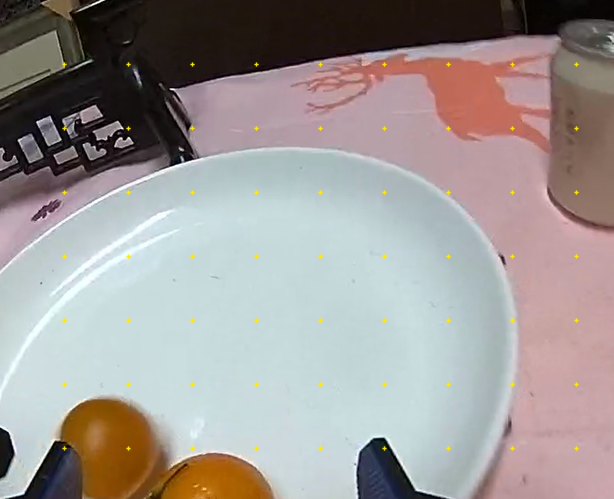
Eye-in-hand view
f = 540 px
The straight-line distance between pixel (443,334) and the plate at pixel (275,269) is 9 cm.
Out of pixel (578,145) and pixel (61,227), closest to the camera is pixel (578,145).
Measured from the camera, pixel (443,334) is 20 cm away.
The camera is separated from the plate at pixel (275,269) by 26 cm.
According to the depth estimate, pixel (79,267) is 28 cm from the camera.
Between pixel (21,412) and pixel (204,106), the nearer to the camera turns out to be pixel (21,412).
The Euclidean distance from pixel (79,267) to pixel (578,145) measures 27 cm.
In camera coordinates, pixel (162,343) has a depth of 24 cm.
